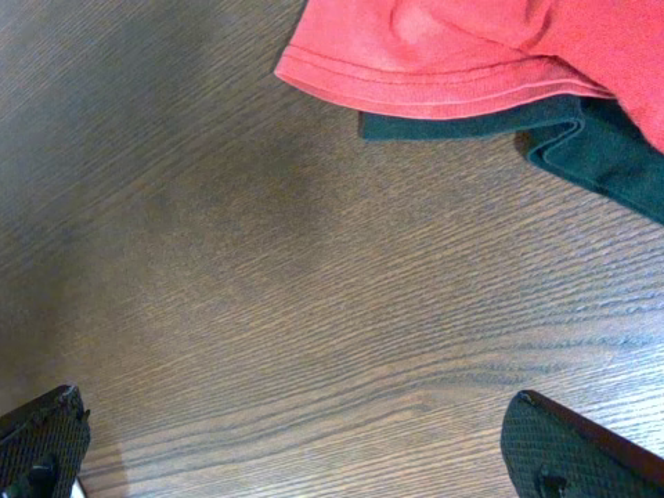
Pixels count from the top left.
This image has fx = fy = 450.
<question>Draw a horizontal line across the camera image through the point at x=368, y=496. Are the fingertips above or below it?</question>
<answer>above</answer>
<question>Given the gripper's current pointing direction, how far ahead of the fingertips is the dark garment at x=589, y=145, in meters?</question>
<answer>~0.114 meters</answer>
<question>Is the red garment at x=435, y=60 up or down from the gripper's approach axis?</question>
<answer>up</answer>
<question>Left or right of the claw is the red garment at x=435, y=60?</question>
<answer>right</answer>
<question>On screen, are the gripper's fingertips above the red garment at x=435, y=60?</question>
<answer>no</answer>
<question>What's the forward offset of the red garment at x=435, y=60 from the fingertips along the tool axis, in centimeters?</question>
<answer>~15.0 centimeters</answer>
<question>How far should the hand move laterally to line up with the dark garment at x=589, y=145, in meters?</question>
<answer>right by 0.122 meters</answer>
